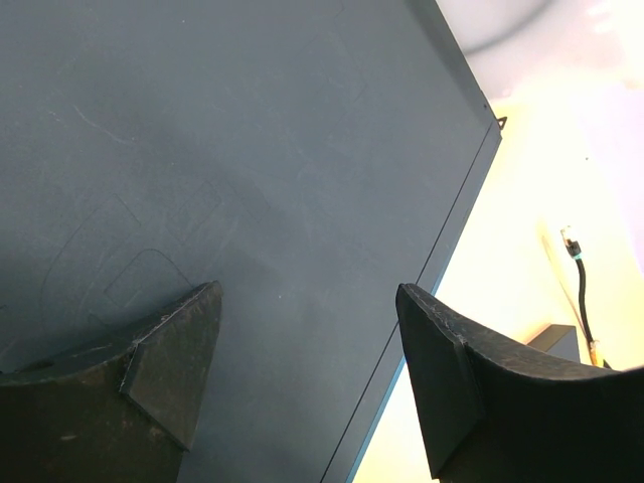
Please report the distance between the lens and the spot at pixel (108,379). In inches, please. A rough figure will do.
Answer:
The camera is 3 in from the spot at pixel (108,379).
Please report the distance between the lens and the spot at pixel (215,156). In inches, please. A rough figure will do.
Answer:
The camera is 6 in from the spot at pixel (215,156).
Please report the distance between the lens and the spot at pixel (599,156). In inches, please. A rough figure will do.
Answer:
The camera is 24 in from the spot at pixel (599,156).
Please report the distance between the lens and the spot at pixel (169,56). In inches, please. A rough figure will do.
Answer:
The camera is 6 in from the spot at pixel (169,56).
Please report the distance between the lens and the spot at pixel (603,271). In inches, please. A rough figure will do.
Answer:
The camera is 24 in from the spot at pixel (603,271).
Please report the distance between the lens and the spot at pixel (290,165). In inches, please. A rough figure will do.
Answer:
The camera is 7 in from the spot at pixel (290,165).
